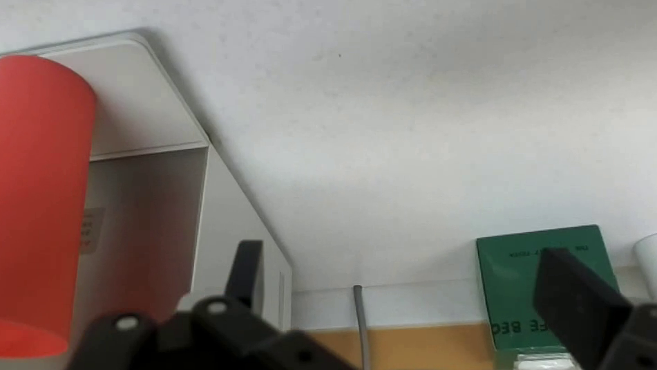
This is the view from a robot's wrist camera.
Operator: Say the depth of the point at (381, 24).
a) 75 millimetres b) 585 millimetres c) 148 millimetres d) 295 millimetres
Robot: d) 295 millimetres
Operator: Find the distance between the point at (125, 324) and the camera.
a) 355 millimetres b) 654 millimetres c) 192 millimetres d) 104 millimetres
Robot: d) 104 millimetres
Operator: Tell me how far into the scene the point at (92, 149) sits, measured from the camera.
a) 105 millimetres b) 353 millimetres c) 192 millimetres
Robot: b) 353 millimetres
